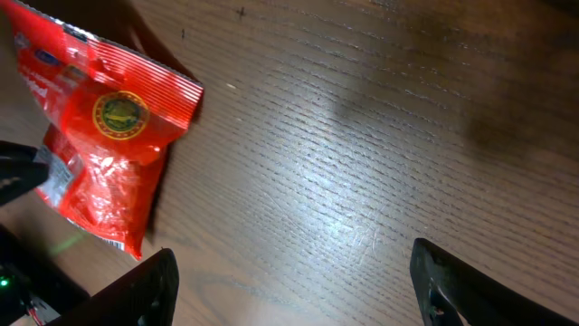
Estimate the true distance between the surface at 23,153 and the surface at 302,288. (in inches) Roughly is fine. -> 8 in
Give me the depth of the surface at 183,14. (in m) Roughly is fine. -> 0.15 m
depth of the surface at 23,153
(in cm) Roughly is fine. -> 20 cm
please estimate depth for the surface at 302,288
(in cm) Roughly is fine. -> 19 cm
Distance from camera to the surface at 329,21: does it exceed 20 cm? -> no
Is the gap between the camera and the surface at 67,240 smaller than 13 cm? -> no
